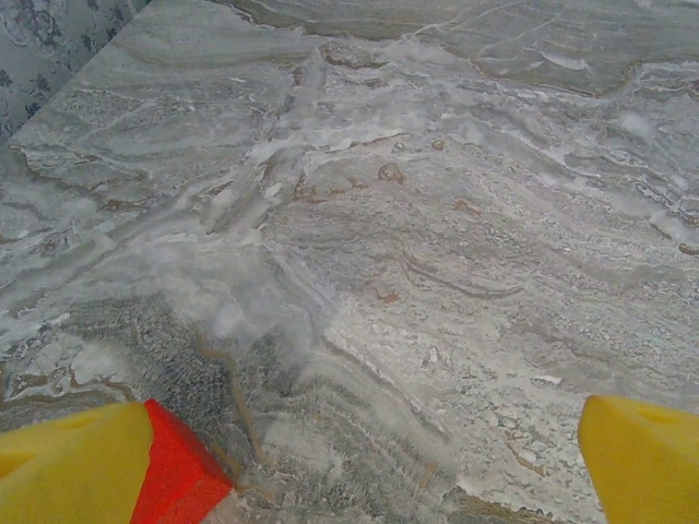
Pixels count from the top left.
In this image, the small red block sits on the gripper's left.
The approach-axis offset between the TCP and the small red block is 0.8 cm.
